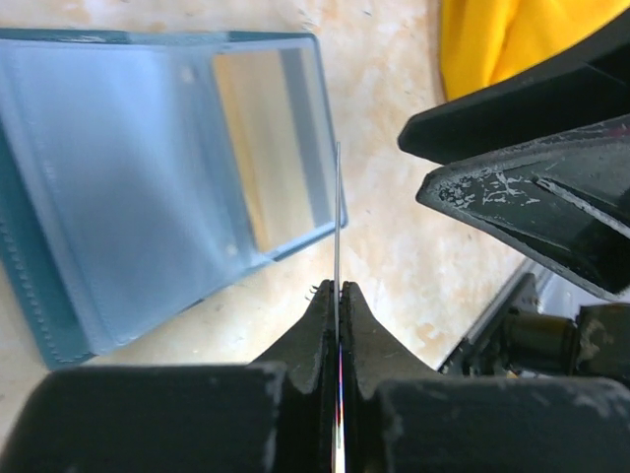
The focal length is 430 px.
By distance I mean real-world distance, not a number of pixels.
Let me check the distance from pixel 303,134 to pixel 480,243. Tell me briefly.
263 millimeters
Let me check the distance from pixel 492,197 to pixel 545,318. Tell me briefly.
353 millimeters
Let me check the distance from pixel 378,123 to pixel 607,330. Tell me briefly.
284 millimeters
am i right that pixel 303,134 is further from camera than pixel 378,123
No.
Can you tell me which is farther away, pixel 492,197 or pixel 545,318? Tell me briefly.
pixel 545,318
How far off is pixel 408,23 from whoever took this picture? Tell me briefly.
It's about 287 millimeters away.
